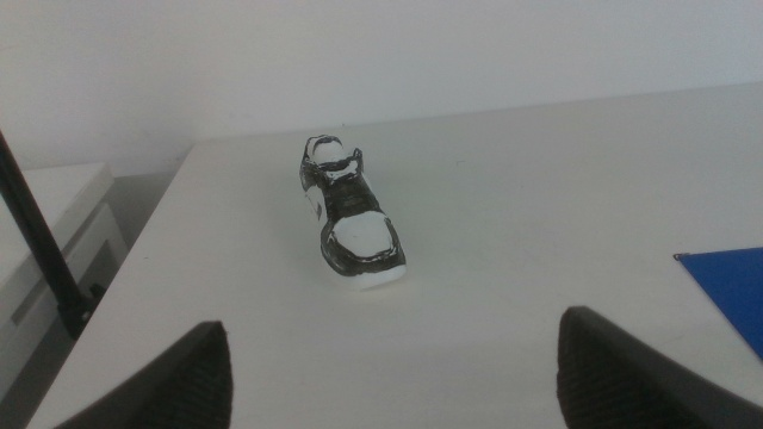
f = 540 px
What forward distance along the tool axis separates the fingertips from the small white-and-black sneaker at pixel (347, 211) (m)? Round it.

Still 0.25 m.

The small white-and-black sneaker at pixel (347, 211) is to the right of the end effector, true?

no

